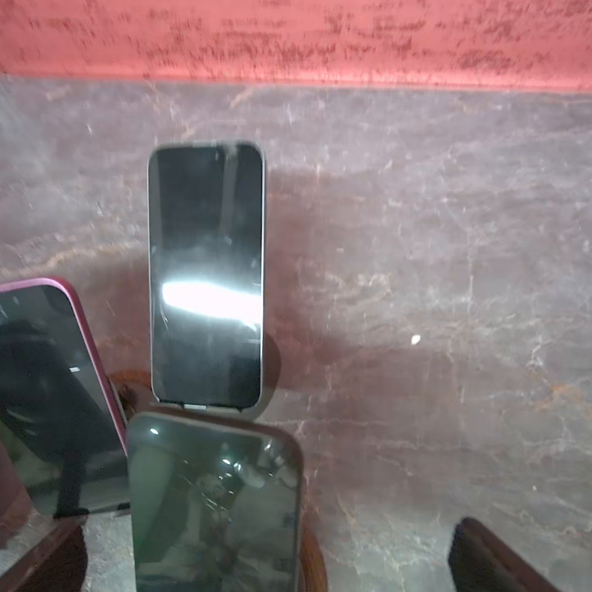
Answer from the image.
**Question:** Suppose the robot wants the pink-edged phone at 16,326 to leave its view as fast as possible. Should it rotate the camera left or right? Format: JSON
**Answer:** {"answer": "right"}

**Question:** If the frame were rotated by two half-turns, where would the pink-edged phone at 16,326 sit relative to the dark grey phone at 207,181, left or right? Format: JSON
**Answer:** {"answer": "left"}

